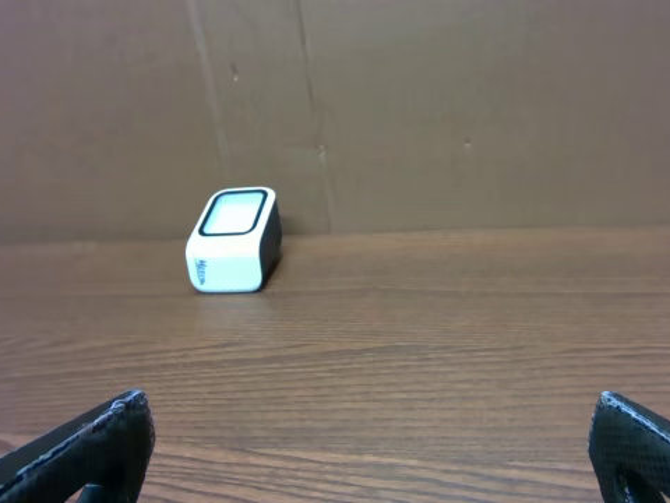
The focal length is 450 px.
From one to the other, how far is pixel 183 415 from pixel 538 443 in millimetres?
267

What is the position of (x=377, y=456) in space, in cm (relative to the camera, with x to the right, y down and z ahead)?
(2.9, 13.9, 30.5)

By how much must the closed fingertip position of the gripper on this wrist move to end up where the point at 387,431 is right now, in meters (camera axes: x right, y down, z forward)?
(0.031, 0.095, 0.229)

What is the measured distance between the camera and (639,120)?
0.514 m

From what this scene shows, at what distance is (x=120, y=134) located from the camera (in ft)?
2.245

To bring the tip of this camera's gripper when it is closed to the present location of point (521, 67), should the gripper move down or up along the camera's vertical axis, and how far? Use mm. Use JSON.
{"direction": "up", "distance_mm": 253}

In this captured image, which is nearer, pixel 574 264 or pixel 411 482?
pixel 411 482

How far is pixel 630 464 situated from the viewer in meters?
0.077

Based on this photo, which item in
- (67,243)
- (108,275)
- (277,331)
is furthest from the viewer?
(67,243)

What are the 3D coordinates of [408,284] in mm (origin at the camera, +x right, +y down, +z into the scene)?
(84, 37, 507)

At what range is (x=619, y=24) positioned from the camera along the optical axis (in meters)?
0.478

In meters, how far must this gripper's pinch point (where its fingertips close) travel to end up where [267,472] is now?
0.247

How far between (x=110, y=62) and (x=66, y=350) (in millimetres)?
395

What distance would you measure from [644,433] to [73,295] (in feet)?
2.123

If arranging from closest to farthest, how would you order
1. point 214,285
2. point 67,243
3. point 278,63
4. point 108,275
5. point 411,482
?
point 411,482 < point 214,285 < point 278,63 < point 108,275 < point 67,243

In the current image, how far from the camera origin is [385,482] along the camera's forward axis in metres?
0.287

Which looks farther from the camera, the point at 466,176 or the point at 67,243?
the point at 67,243

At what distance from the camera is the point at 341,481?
0.293m

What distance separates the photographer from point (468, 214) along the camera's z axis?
612 millimetres

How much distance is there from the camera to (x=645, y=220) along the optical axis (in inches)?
21.96

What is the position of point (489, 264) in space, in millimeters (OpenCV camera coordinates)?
(182, 16, 521)

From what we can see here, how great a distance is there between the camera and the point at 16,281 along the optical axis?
656 millimetres

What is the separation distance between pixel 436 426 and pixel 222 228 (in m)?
0.342

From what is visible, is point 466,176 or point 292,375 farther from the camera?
point 466,176

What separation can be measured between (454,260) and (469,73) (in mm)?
229

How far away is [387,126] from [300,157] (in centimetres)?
12.9

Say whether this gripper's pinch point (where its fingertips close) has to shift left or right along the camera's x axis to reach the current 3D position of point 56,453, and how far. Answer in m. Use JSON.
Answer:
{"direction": "left", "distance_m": 0.049}
